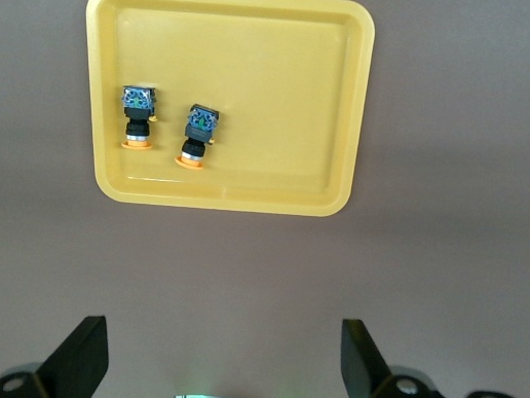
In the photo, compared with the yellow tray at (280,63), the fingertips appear lower.
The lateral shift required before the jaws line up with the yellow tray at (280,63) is 0.046 m right.
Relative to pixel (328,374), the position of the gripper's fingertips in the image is higher.
